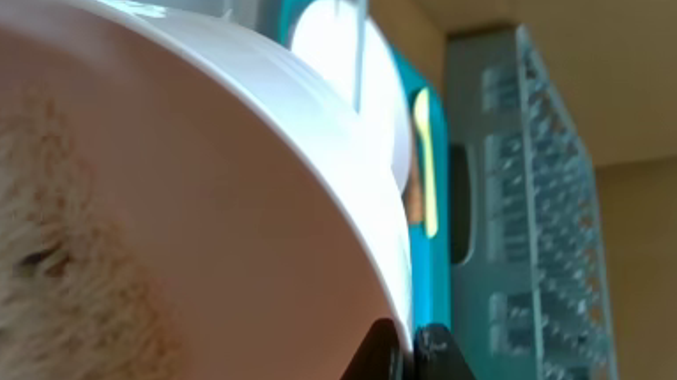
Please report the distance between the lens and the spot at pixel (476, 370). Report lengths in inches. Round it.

It's roughly 23 inches from the lens.

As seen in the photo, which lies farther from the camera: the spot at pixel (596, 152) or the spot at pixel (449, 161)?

the spot at pixel (596, 152)

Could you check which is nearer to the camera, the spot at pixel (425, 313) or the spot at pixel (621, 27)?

the spot at pixel (425, 313)

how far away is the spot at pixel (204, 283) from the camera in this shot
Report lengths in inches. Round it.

It's 6 inches away.

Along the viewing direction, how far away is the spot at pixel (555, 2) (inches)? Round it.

Around 26 inches.

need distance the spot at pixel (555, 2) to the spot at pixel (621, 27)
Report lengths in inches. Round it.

It's about 4 inches.

